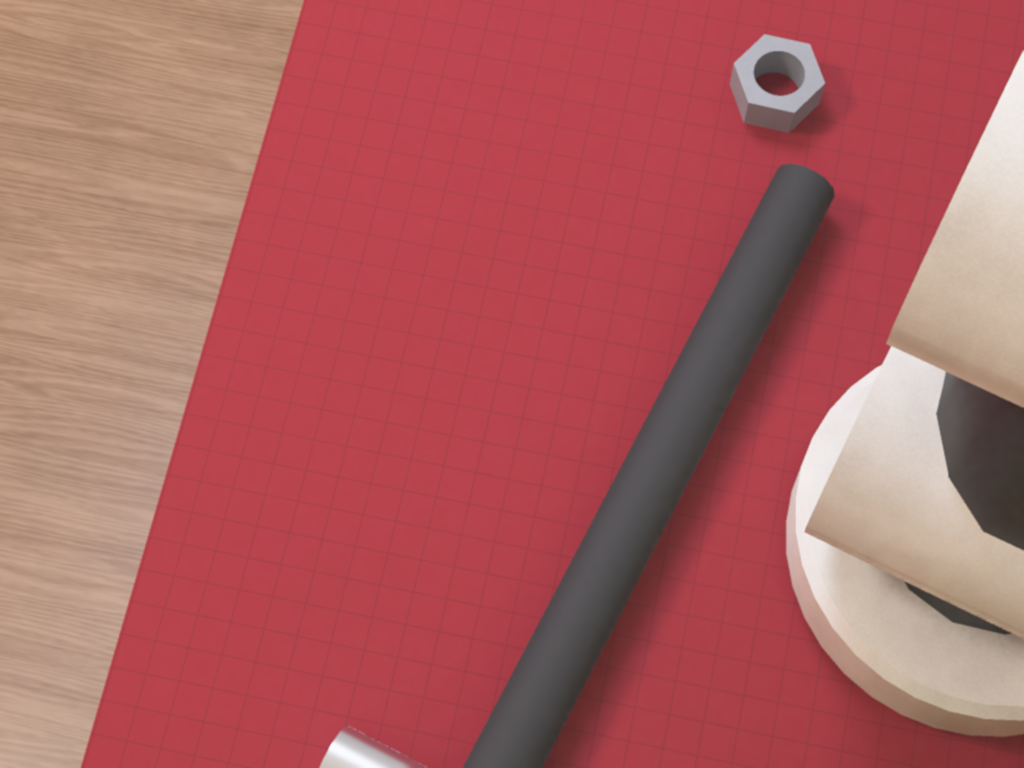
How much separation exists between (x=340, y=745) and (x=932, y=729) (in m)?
0.21

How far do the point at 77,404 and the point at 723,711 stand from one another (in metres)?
0.90

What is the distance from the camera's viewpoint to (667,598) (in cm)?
76.3

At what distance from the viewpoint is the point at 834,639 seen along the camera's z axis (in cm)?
73.4

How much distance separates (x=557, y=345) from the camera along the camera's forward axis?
0.80 meters

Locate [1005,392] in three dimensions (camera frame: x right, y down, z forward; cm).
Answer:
(12.1, 0.2, 50.8)

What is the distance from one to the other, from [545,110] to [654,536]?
0.19 metres

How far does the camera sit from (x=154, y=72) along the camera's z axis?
5.411ft

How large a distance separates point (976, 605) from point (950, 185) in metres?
0.22

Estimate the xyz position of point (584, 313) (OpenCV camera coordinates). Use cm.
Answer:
(2.8, -2.7, 80.5)

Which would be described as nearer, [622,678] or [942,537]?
[942,537]

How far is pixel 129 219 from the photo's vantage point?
63.06 inches

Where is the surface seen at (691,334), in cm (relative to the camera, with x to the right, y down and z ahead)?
(6.8, -1.9, 78.3)

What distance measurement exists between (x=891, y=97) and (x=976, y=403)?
283 mm

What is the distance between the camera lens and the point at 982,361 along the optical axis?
49.2 cm

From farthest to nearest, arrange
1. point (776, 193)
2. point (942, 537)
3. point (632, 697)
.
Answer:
point (776, 193)
point (632, 697)
point (942, 537)

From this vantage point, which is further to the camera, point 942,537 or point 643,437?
point 643,437

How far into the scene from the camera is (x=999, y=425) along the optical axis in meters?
0.57

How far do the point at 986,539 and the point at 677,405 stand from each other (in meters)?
0.16

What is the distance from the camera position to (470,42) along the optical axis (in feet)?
2.79

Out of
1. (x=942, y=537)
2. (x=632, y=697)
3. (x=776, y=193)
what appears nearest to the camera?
(x=942, y=537)

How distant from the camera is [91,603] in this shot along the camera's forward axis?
149.0 centimetres
